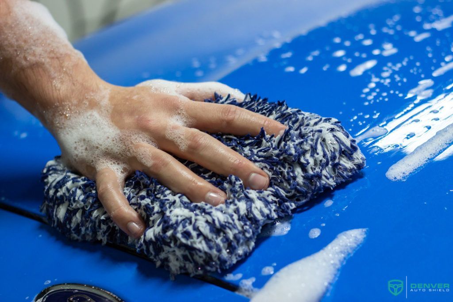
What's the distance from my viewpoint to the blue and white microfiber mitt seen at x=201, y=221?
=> roughly 18.3 inches
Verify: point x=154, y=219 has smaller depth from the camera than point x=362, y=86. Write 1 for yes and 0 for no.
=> 1
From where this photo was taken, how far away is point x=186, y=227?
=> roughly 18.2 inches
